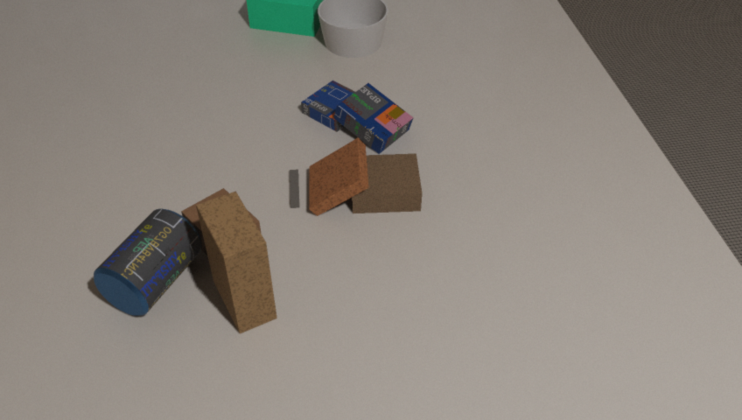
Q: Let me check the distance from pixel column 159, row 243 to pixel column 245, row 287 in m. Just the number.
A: 0.125
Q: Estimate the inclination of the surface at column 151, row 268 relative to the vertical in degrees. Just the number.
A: 43
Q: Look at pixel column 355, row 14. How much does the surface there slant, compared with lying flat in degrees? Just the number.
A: 80
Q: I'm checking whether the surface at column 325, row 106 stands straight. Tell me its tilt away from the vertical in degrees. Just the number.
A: 90
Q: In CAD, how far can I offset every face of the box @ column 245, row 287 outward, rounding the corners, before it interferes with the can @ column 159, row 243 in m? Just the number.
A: 0.026
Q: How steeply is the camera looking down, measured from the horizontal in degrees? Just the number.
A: 46
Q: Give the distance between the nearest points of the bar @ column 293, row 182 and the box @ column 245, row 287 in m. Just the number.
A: 0.111
